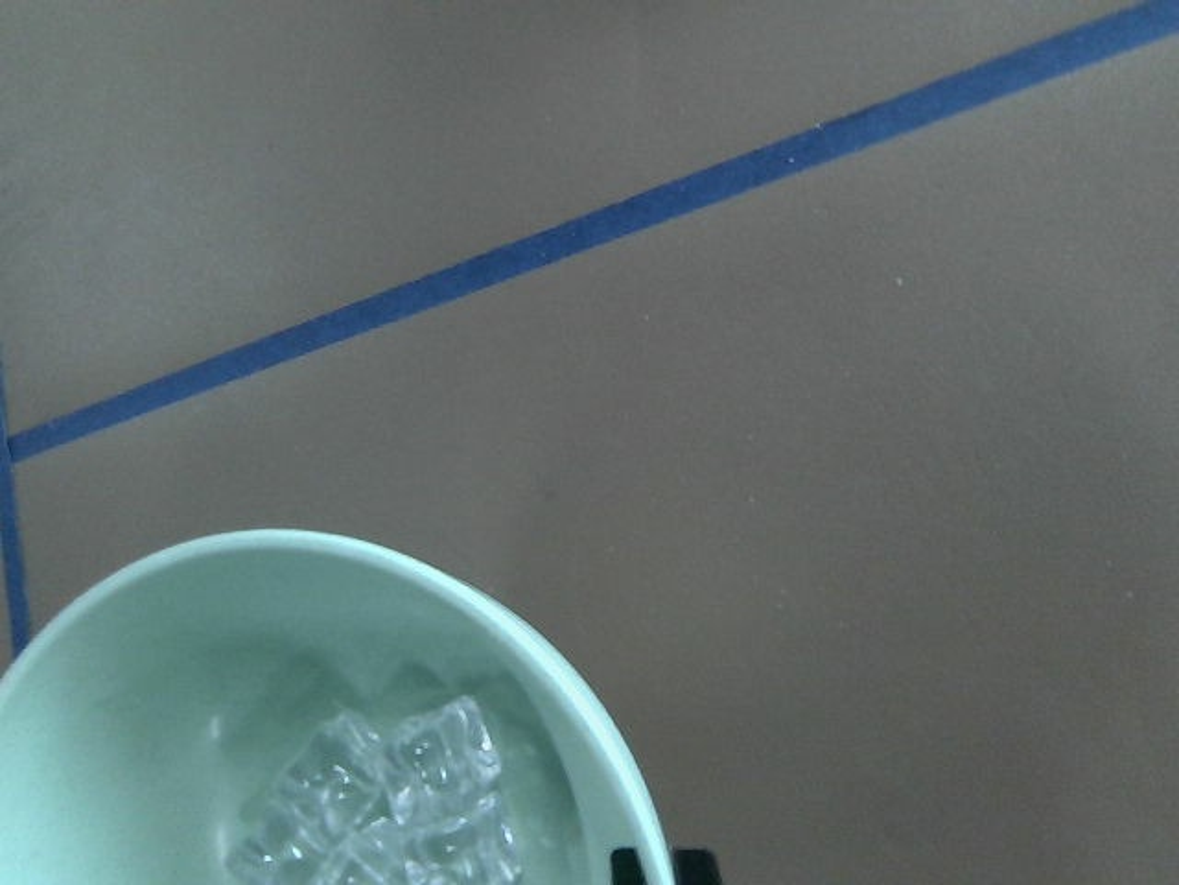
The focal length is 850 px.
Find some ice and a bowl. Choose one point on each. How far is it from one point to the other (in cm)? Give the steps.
Ice: at (439, 755), depth ≈ 19.8 cm
Bowl: at (177, 683), depth ≈ 19.4 cm
Difference in the image plane ≈ 6.2 cm
Depth difference = 19.8 - 19.4 = 0.4 cm
Straight-line distance = √(difference in the image plane² + depth difference²) = √(6.2² + 0.4²) = 6.2 cm
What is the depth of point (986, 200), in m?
0.20
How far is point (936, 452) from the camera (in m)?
0.20
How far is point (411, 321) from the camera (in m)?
0.25
